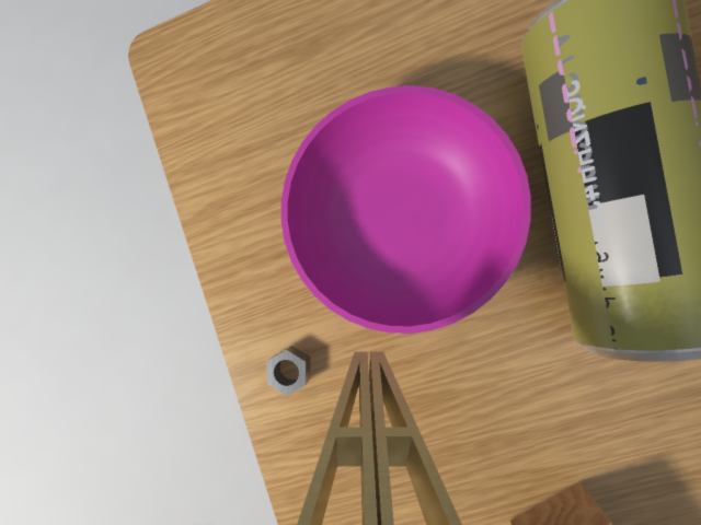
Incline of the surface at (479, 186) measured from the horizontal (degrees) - 41 deg
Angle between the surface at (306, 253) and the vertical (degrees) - 27 deg
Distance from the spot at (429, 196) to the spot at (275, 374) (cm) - 11 cm
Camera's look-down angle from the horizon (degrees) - 82 deg
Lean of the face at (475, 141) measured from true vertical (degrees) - 32 deg
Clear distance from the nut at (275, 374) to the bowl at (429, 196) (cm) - 4 cm
